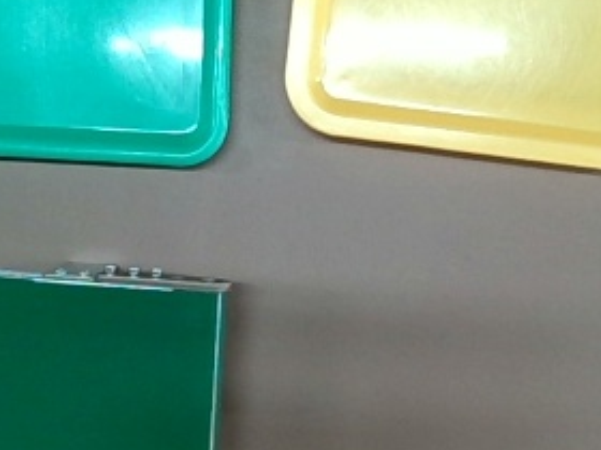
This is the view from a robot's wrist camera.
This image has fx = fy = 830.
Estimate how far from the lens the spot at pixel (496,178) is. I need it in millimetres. 568 mm
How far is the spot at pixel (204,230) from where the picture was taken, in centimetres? 57.6 cm
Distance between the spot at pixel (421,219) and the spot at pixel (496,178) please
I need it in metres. 0.058 m
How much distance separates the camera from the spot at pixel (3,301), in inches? 20.2 in
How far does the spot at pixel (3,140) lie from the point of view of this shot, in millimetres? 559 mm
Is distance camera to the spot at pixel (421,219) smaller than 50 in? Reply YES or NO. YES
